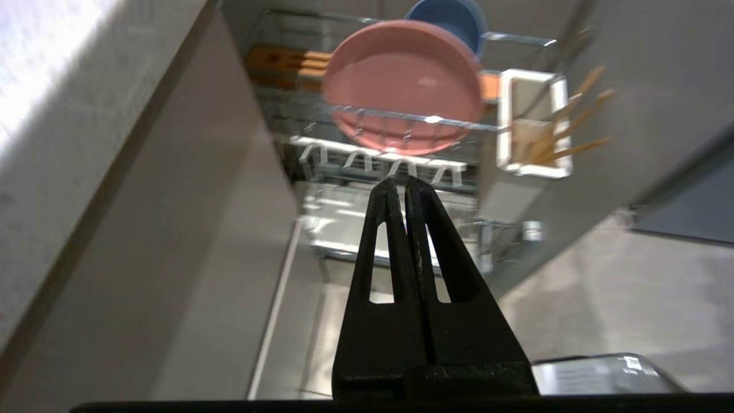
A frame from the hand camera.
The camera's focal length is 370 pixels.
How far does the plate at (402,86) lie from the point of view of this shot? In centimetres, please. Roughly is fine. 51
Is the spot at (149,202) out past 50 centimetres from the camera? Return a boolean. false
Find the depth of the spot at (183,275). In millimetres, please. 309
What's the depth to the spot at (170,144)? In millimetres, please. 267
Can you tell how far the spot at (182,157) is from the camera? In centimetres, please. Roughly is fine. 28
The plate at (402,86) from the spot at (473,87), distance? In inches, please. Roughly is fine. 4
